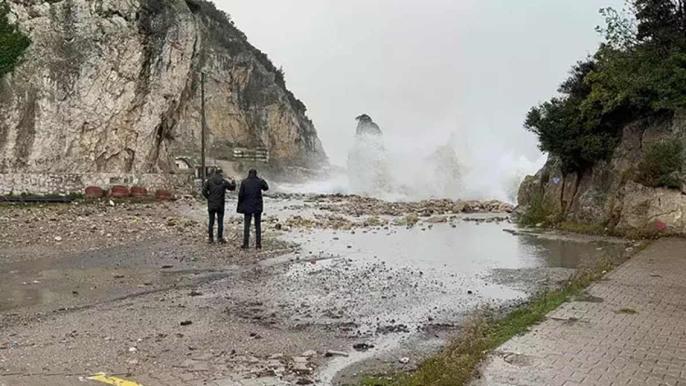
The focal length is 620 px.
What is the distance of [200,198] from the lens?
3712 centimetres

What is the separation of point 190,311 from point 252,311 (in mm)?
841

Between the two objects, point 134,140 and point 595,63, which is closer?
point 595,63

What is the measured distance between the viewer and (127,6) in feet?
109

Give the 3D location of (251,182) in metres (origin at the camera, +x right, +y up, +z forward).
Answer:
(-2.31, 0.26, 15.74)

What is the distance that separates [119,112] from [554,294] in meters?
28.6

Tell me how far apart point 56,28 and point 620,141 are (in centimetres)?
2620

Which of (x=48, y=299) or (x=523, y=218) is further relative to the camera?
(x=523, y=218)

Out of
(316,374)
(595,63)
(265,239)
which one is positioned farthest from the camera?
(595,63)

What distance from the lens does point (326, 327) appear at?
310 inches

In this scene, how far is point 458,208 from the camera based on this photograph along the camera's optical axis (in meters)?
35.0

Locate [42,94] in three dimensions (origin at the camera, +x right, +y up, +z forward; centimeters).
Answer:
(-1446, 476, 2994)

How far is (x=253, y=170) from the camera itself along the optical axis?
16.3 metres

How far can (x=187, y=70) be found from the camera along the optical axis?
37250 mm

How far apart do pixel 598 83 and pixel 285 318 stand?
673 inches

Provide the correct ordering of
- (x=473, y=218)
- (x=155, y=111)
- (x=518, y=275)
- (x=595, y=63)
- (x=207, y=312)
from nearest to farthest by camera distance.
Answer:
(x=207, y=312)
(x=518, y=275)
(x=595, y=63)
(x=473, y=218)
(x=155, y=111)

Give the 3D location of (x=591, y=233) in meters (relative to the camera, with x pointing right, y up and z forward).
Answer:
(7.53, -1.23, 18.86)

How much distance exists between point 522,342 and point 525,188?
78.9ft

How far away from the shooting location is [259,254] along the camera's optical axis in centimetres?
1446

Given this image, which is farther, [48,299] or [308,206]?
[308,206]

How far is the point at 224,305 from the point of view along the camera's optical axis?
899 cm

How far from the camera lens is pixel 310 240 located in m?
18.4

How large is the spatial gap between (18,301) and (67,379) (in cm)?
424
